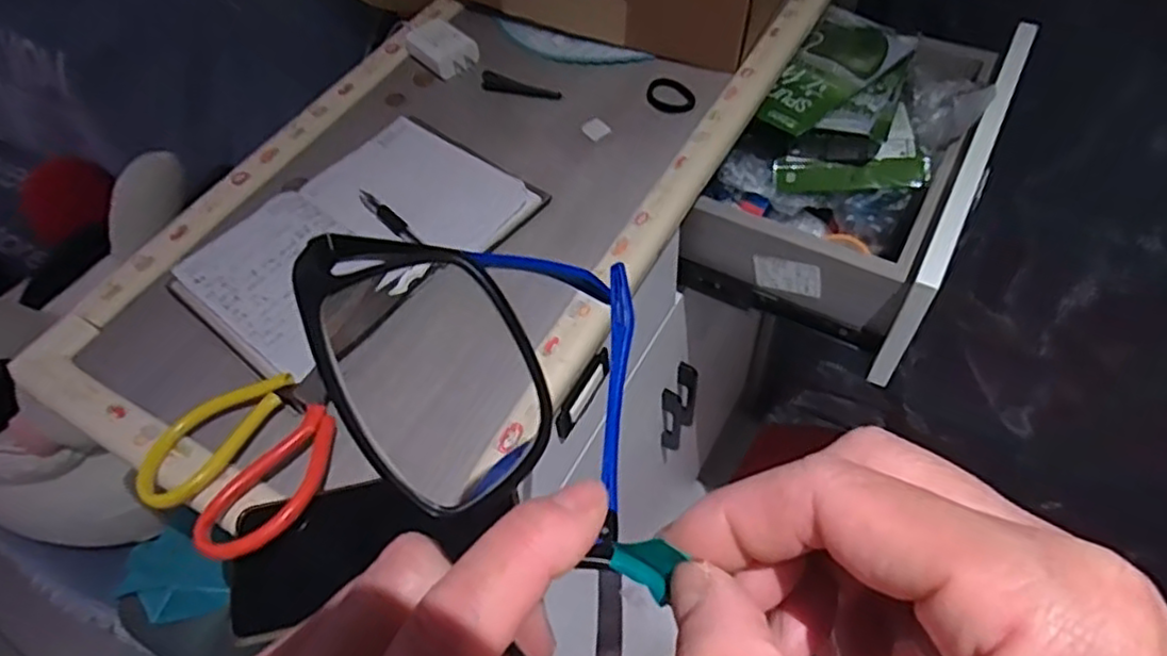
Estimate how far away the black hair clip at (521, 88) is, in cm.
67.4
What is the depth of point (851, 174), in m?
0.686
